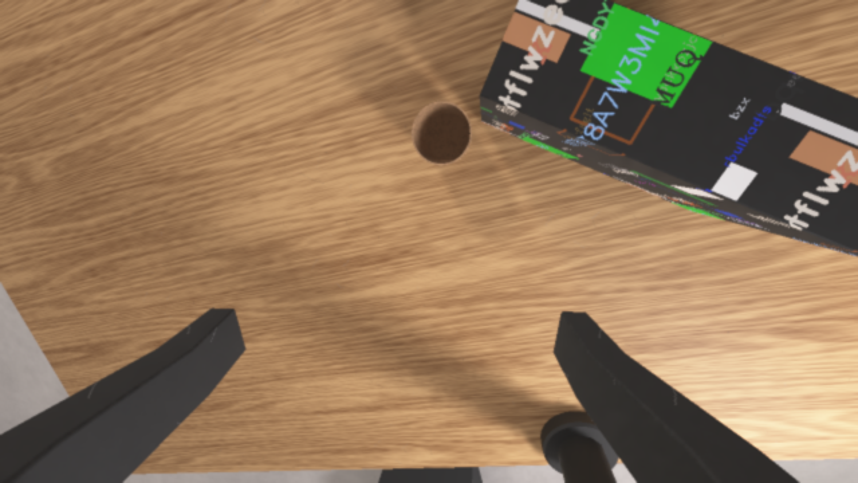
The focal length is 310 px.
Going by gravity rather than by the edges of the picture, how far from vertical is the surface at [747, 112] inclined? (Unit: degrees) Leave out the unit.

90

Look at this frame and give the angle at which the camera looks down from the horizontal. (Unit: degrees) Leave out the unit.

71

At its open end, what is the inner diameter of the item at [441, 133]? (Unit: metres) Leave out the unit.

0.052

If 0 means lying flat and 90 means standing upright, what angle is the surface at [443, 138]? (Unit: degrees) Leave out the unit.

0

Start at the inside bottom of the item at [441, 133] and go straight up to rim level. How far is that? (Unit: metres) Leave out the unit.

0.048

